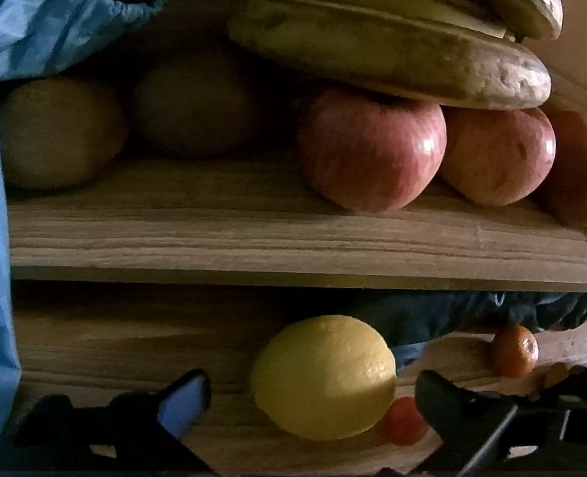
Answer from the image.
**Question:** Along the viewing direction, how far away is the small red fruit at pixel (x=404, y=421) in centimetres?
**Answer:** 15.1 cm

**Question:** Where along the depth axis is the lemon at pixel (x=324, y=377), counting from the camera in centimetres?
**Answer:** 12.9 cm

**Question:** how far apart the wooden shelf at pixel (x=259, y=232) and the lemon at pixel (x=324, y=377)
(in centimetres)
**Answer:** 5.9 cm

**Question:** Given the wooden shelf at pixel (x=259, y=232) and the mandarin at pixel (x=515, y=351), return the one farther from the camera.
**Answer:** the mandarin

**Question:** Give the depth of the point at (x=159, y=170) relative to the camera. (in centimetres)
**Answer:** 15.1 cm

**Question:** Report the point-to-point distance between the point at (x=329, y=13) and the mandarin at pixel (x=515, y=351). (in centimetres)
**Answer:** 19.2 cm

